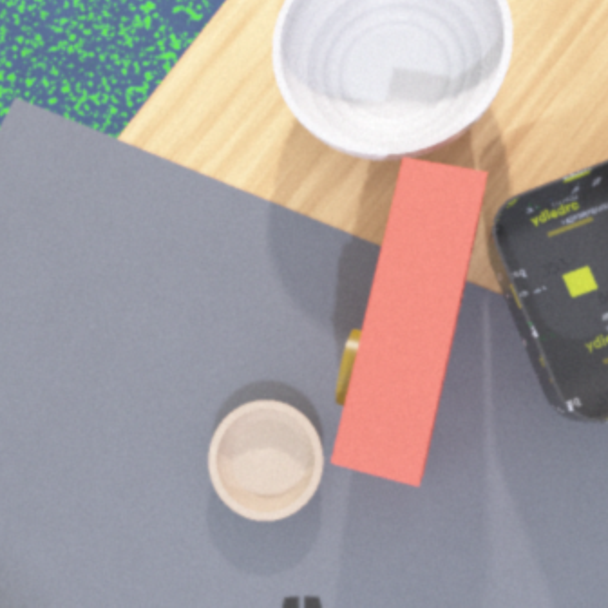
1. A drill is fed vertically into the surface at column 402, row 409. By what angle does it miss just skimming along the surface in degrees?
90
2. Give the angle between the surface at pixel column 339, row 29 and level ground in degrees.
32
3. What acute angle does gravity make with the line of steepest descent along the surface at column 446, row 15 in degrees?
57
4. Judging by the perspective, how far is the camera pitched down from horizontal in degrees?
76
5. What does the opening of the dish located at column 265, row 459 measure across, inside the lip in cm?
5.1
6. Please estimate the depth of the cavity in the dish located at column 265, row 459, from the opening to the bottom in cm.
0.8
